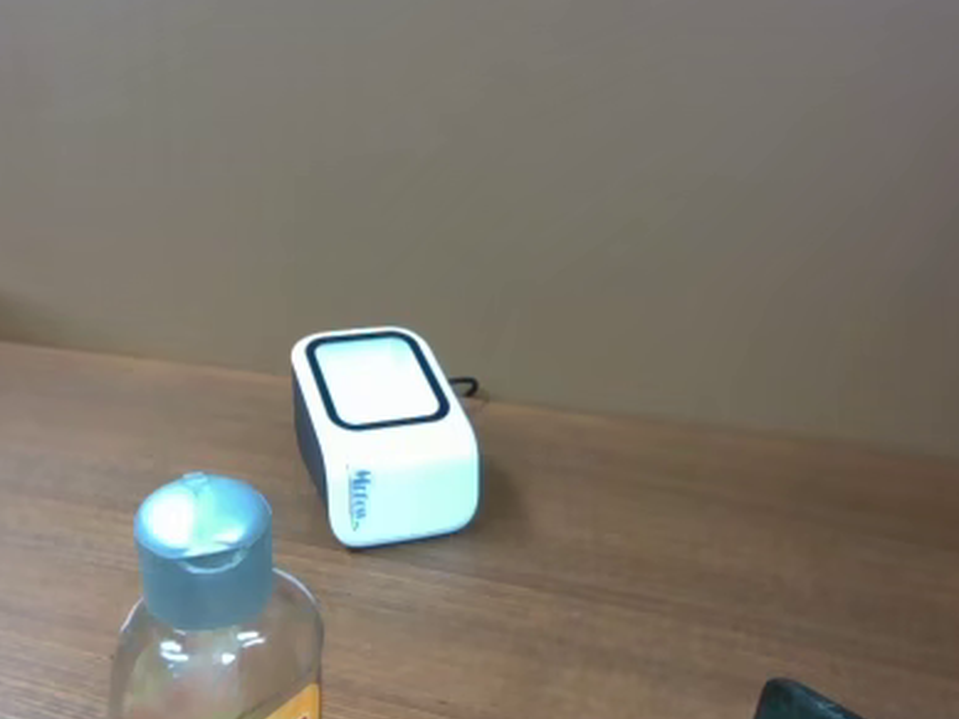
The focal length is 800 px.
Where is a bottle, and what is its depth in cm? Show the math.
Position in the image: (213, 710)
Edge pixels: (111, 673), (319, 671)
Apparent span = √((319 - 111)² + (673 - 671)²) = 208 px
Actual span ≈ 5.2 cm
Distance from the camera = focal length × actual span / apparent span = 800 × 5.2 / 208 = 20.0 cm
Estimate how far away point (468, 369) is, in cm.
63.7
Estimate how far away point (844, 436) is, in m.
0.577
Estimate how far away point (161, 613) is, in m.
0.181
